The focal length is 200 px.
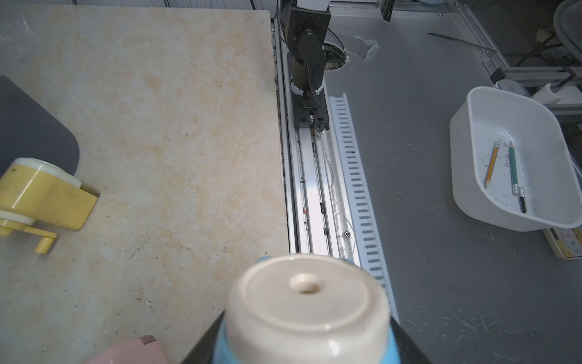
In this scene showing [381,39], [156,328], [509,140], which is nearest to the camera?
[156,328]

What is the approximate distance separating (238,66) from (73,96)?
0.309 metres

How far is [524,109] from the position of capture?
1.263 feet

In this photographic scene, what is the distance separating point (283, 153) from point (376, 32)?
42.8 cm

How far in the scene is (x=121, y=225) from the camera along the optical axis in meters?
0.302

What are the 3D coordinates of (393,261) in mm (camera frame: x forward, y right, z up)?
(310, 144, -98)

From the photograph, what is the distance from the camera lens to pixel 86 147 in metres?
0.344

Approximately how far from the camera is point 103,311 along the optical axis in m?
0.258

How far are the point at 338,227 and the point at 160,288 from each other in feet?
0.868

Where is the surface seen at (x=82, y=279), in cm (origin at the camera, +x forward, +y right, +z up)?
(27.1, -28.8, -10.7)

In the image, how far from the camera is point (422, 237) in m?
0.328

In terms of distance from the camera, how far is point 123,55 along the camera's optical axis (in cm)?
43.0

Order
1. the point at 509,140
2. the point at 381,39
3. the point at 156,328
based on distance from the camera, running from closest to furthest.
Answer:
the point at 156,328, the point at 509,140, the point at 381,39

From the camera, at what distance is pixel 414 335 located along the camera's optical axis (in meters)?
0.273

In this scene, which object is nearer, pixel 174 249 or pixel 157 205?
pixel 174 249

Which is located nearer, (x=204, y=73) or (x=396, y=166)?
(x=396, y=166)

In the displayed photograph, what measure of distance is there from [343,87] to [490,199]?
12.75 inches

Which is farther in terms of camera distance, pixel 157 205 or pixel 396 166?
pixel 396 166

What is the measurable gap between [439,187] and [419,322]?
0.215 m

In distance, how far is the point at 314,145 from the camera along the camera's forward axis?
15.28 inches

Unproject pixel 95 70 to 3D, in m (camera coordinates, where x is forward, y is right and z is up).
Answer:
(0.409, -0.408, 0.231)

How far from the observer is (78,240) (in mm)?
289

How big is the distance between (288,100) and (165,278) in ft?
1.171
